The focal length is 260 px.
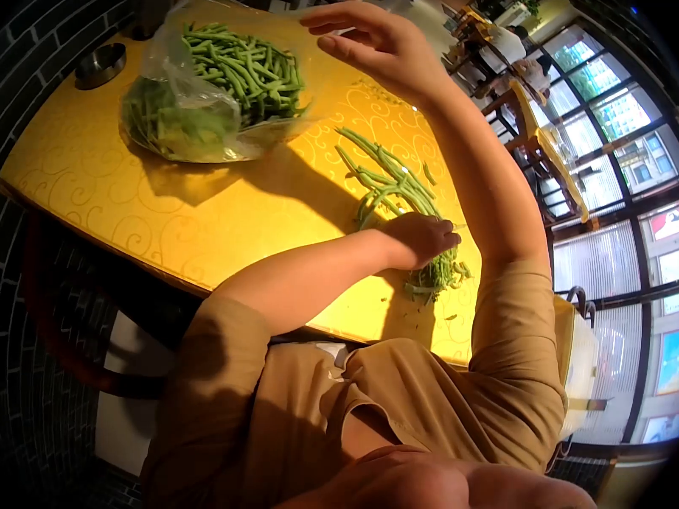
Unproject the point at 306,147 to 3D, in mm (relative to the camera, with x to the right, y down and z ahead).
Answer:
(-53, -177, 401)

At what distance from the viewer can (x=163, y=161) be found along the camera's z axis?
0.966 feet

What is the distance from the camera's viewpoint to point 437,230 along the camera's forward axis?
0.333 m

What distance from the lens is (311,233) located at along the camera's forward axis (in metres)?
0.367

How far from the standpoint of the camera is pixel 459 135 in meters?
0.194

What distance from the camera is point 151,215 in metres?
0.278

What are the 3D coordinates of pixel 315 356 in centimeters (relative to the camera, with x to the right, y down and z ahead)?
(-2.7, 11.8, 28.3)

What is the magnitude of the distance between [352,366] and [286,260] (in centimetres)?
14.7

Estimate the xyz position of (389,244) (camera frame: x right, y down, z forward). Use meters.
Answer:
(0.065, -0.013, 0.335)

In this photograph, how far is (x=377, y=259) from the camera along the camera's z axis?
1.095ft

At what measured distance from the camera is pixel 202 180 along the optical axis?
0.319 meters

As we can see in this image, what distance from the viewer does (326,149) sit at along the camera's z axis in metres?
0.413

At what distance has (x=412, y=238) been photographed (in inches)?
13.38
